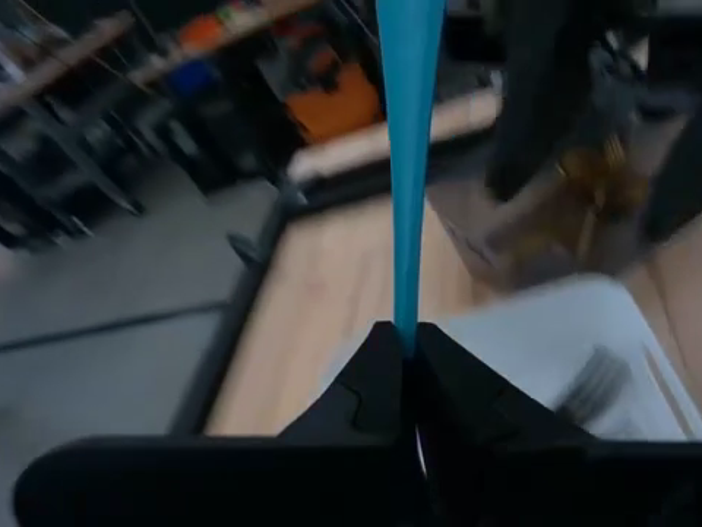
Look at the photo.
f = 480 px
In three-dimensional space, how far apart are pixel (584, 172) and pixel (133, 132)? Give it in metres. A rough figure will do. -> around 4.03m
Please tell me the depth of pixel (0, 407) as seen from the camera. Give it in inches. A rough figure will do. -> around 94in
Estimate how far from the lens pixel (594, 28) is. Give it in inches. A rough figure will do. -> around 6in
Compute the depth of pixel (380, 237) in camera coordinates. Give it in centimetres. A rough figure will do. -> around 52cm
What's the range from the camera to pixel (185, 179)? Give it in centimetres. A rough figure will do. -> around 352cm
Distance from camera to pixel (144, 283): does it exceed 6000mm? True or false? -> false
